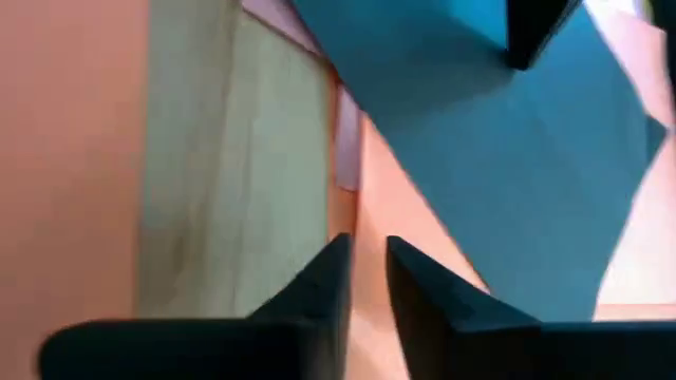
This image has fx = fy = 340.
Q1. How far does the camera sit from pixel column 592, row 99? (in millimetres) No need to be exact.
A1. 239

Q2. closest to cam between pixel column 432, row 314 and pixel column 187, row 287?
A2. pixel column 432, row 314

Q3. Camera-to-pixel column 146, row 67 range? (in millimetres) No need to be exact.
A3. 108

